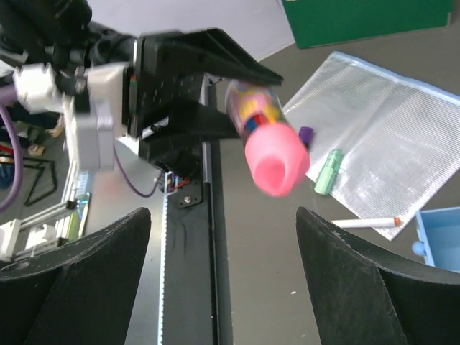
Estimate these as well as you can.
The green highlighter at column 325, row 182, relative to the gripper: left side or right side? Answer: Right.
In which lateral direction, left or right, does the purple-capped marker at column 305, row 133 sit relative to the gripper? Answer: Right.
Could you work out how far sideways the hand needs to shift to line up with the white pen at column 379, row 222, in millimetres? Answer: 229 mm right.
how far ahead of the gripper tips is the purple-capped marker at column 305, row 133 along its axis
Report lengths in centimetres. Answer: Roughly 32.6 cm.
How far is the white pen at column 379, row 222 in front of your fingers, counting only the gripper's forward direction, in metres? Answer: Roughly 0.135 m.
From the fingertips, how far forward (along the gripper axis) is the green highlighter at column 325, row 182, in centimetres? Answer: Roughly 21.8 cm.
